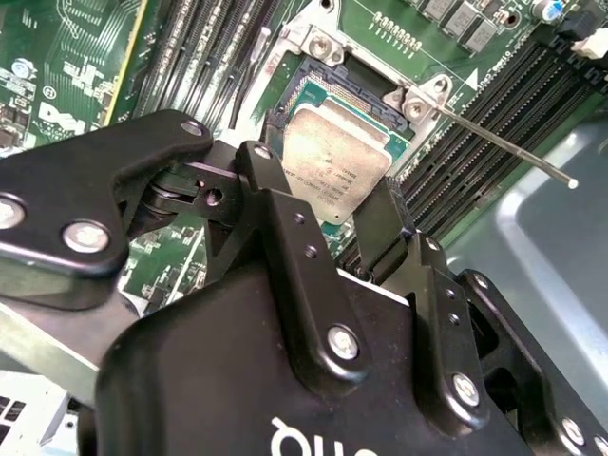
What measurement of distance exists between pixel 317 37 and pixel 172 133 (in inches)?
2.90

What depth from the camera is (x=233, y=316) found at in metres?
0.067

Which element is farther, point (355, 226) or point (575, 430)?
point (355, 226)

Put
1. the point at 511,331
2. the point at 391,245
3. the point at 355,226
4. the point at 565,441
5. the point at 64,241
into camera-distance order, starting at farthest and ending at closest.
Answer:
the point at 355,226
the point at 391,245
the point at 511,331
the point at 565,441
the point at 64,241

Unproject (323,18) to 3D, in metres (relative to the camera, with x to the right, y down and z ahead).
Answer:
(0.008, -0.078, 0.140)

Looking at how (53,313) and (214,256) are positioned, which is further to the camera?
(214,256)

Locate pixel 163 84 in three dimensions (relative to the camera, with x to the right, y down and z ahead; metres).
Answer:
(-0.056, -0.058, 0.153)

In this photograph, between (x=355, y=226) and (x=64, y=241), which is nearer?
(x=64, y=241)

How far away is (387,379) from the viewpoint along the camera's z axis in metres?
0.074

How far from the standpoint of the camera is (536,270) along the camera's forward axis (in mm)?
157

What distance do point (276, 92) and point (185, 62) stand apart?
0.038 metres

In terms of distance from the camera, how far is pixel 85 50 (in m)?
0.149

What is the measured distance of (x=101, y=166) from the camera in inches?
3.00

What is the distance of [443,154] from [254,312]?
0.135 meters

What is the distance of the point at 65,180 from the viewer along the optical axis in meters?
0.068

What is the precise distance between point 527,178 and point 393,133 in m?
0.073

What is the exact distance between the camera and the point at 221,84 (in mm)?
155

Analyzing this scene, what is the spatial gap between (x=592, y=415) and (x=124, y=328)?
110mm

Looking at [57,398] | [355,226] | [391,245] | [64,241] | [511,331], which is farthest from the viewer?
[57,398]

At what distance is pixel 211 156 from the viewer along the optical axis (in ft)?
0.371

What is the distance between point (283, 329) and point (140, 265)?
0.172 metres

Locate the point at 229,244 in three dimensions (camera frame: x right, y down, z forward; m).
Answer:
(-0.020, 0.005, 0.105)

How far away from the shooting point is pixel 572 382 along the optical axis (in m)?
0.126
